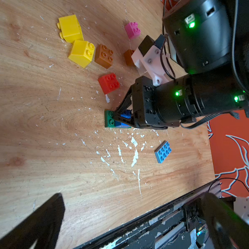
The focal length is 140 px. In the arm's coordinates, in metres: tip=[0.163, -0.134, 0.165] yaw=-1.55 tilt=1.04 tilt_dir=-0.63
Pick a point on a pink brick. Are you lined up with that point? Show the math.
Pink brick: pixel (132, 30)
Spot straight below the gripper: (55, 181)
Offset right in the image ≈ 0.135 m
Offset up in the image ≈ 0.339 m
Image right, in the arm's axes = (cos(yaw), sin(yaw)) = (cos(-1.55), sin(-1.55)) = (0.021, -1.000)
Image up, in the arm's axes = (-sin(yaw), cos(yaw)) = (1.000, 0.021)
Move = offset right * image right + offset up * image up = 0.135 * (0.021, -1.000) + 0.339 * (1.000, 0.021) = (0.342, -0.128) m
New position = tip + move = (0.163, -0.134) + (0.342, -0.128) = (0.505, -0.262) m
Distance to move = sqrt(0.342^2 + (-0.128)^2) = 0.365 m
Lined up (within 0.02 m)? 0.365 >= 0.02, so no
